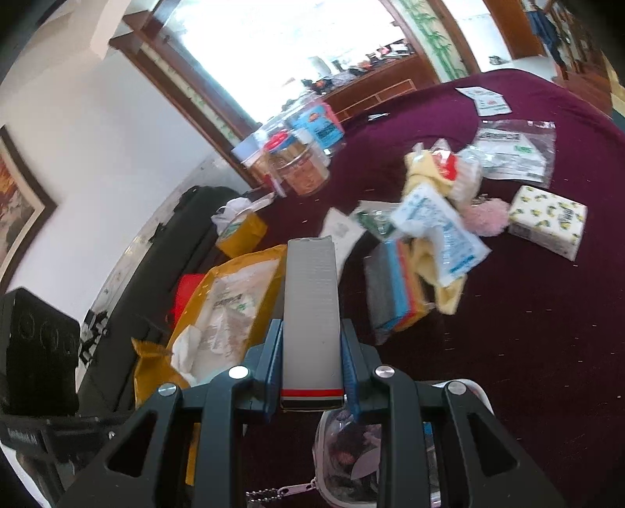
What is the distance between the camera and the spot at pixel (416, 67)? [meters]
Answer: 0.786 meters.
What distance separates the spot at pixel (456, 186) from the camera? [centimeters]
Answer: 20.2 centimeters.
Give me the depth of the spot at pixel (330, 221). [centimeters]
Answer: 28.7 centimeters.
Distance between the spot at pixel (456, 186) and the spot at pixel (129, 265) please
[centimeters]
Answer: 157.4 centimeters.
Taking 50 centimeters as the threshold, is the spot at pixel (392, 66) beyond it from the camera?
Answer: Yes.
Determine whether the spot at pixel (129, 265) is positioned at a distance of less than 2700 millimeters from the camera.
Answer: Yes.
